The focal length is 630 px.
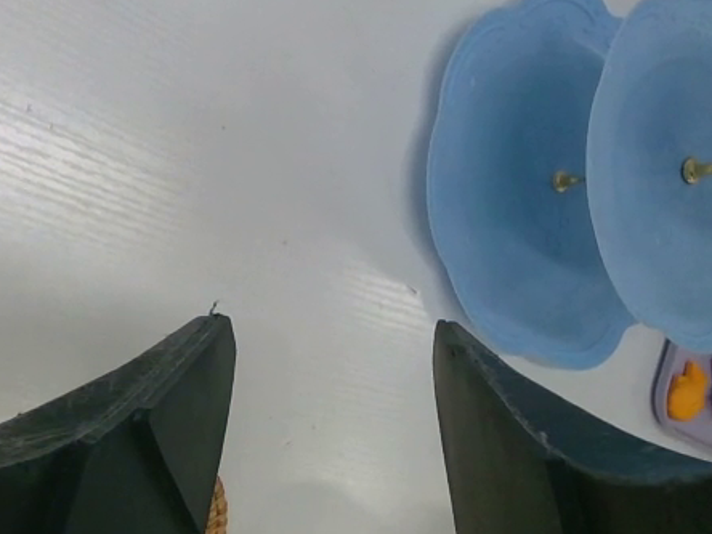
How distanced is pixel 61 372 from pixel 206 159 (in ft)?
0.410

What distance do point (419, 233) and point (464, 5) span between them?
0.149 metres

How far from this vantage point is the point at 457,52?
378 millimetres

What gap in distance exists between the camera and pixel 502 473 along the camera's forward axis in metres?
0.079

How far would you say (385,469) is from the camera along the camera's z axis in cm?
38.8

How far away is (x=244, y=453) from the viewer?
13.41 inches

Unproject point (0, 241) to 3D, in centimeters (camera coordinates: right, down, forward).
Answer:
(-15.9, -1.2, 27.8)

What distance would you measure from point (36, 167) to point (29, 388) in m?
0.102

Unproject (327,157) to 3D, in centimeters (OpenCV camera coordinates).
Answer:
(-1.6, -6.2, 35.6)

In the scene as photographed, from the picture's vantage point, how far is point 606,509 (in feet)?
0.157

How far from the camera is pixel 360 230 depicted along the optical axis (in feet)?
1.210

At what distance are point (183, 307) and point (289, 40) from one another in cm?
15.4

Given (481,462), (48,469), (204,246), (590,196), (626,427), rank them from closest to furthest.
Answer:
(48,469) < (481,462) < (590,196) < (204,246) < (626,427)

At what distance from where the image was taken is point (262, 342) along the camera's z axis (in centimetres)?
34.3

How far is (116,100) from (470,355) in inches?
9.77

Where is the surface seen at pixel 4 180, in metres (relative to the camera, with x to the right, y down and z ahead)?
(-0.157, -0.039, 0.277)

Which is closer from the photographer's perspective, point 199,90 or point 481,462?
point 481,462

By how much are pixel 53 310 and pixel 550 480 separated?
0.279 m

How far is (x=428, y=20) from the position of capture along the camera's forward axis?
38.4 centimetres

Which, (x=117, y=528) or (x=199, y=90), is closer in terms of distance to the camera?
(x=117, y=528)

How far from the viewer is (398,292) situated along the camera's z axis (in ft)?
1.261

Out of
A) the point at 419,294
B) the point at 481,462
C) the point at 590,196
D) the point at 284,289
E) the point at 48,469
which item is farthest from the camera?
the point at 419,294

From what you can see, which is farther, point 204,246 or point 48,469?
point 204,246
